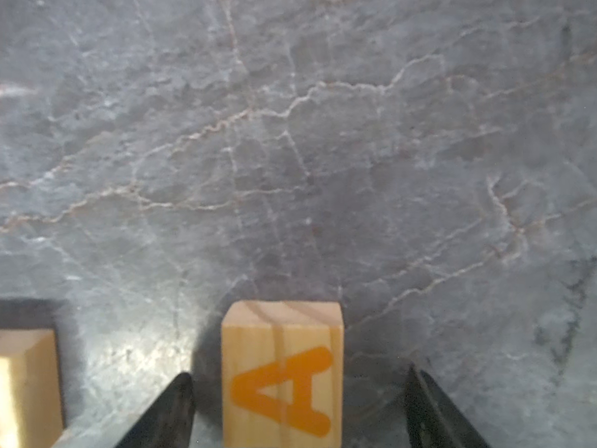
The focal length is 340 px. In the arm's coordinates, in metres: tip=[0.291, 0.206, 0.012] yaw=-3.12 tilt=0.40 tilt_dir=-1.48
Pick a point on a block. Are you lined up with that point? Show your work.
Block: pixel (281, 375)
Spot straight below the gripper: (298, 395)
Error right in the image ≈ -0.004 m
Error up in the image ≈ 0.012 m
Image right, in the arm's axes = (cos(yaw), sin(yaw)) = (cos(-3.12), sin(-3.12)) = (-1.000, -0.022)
Image up, in the arm's axes = (-sin(yaw), cos(yaw)) = (0.022, -1.000)
Move = error right × image right + error up × image up = -0.004 × (-1.000, -0.022) + 0.012 × (0.022, -1.000) = (0.004, -0.012) m
New position = tip + move = (0.291, 0.206) + (0.004, -0.012) = (0.295, 0.194) m
Distance to move = √(0.004² + (-0.012)²) = 0.013 m
Lined up (within 0.02 m)? 0.013 < 0.02, so yes
